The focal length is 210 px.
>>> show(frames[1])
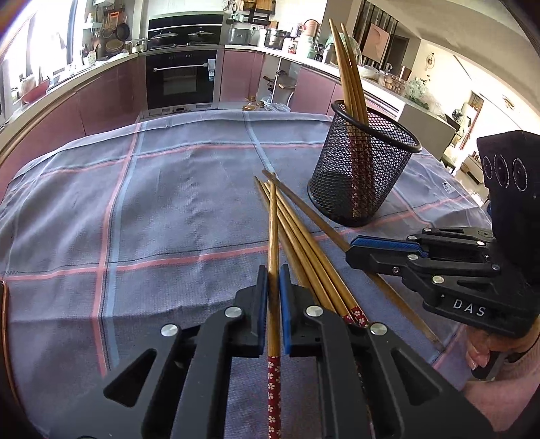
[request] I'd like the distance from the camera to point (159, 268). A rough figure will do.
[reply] About 13 centimeters
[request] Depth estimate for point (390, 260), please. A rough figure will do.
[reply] About 11 centimeters
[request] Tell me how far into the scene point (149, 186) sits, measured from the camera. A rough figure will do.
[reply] About 18 centimeters
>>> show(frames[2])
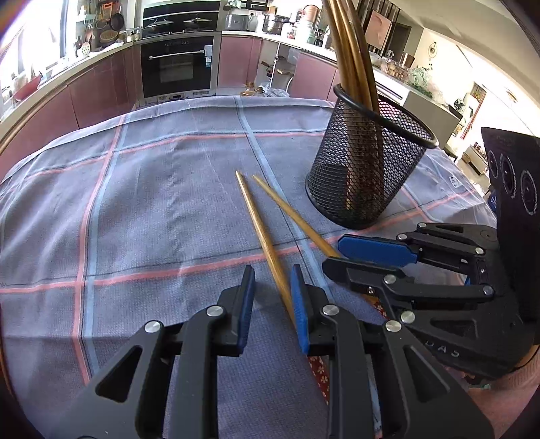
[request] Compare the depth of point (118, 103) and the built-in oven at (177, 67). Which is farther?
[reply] The built-in oven at (177, 67)
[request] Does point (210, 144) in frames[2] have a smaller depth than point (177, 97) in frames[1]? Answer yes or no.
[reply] Yes
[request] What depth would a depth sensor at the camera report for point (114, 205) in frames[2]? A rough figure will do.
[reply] About 14 centimeters
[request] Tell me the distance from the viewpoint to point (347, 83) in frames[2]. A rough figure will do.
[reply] About 12 centimeters
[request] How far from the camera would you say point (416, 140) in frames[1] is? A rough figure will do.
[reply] About 15 centimeters
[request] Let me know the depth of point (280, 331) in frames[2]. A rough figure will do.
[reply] About 11 centimeters
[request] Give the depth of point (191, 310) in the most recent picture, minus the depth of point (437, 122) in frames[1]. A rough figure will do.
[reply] -54 centimeters
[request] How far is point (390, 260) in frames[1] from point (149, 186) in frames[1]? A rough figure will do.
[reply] About 22 centimeters
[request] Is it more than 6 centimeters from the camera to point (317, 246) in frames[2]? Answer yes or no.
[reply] Yes
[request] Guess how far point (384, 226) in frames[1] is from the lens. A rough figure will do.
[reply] About 20 centimeters
